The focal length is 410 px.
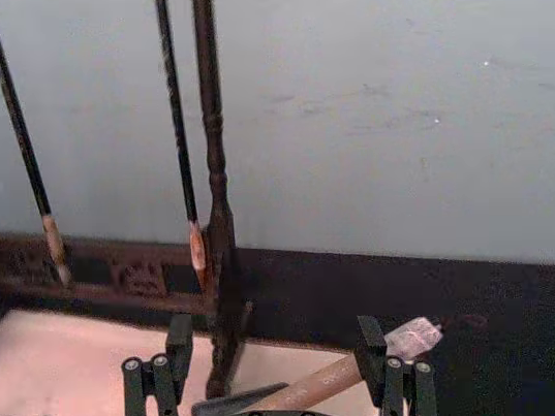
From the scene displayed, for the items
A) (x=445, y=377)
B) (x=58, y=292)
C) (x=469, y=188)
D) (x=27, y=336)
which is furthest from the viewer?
(x=469, y=188)

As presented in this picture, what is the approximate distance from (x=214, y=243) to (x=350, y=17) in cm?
24.3

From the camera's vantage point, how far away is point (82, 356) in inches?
13.68

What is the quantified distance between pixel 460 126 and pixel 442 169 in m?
0.05

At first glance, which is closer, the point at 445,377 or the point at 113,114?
the point at 445,377

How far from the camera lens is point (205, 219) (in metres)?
0.50

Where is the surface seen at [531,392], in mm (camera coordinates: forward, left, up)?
(303, -182, -133)

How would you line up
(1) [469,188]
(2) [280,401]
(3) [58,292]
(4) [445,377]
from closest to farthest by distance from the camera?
(2) [280,401]
(4) [445,377]
(3) [58,292]
(1) [469,188]

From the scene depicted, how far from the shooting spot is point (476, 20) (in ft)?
1.16

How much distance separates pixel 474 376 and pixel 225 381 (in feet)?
0.62

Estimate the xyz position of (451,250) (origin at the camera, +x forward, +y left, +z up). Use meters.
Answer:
(0.459, -0.191, -0.046)

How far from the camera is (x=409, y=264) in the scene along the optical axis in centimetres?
45.1

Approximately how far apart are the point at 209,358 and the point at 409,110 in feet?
0.97

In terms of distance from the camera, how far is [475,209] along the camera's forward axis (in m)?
0.43

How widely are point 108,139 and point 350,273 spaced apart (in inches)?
12.66

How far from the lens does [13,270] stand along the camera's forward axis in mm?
349

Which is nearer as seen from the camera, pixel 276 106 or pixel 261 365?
pixel 261 365

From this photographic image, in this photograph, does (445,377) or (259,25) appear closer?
(445,377)

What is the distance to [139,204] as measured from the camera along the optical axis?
510 millimetres

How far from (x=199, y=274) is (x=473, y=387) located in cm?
21.9

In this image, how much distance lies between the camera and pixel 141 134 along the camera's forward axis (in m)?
0.46

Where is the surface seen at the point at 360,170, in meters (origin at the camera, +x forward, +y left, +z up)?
(0.436, -0.087, 0.040)

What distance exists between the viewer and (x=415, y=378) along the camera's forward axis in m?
0.13
